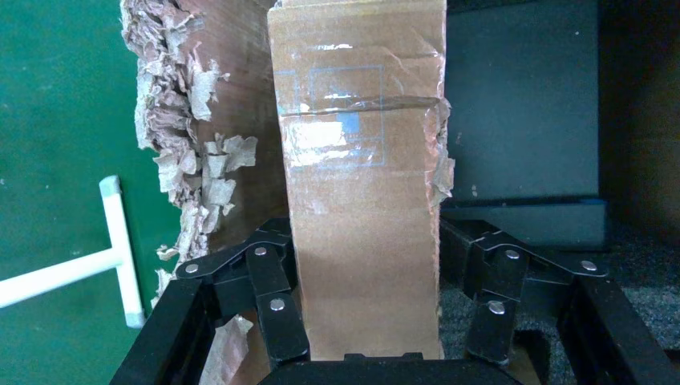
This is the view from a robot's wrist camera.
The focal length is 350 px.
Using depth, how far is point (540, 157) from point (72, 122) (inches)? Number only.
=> 19.1
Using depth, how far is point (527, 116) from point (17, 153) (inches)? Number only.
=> 21.7
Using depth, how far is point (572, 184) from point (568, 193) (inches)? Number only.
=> 0.4
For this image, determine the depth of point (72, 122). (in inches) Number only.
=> 14.2
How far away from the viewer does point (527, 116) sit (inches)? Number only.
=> 13.8
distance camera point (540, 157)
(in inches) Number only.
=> 14.0
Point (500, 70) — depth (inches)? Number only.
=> 13.7
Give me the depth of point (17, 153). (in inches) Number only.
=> 15.2
